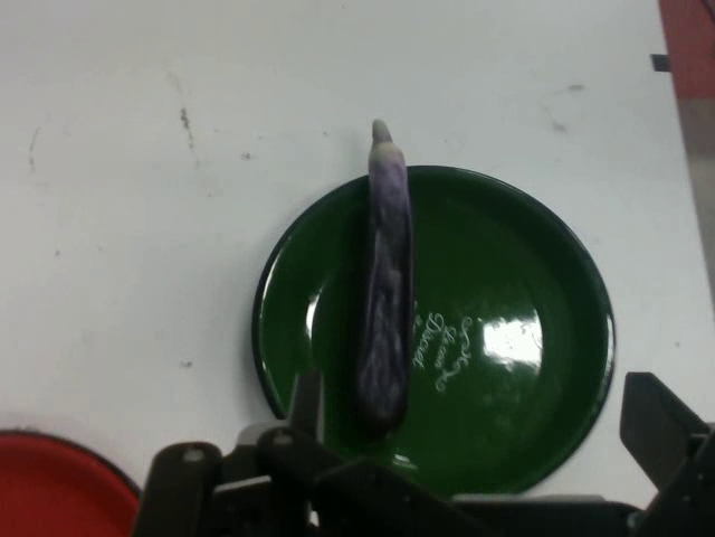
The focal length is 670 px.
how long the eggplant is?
17.8 centimetres.

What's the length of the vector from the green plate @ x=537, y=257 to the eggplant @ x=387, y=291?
11.4 centimetres.

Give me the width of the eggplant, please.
2.7 centimetres.

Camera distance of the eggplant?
41.0 centimetres.

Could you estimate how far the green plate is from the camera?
45.4 centimetres.

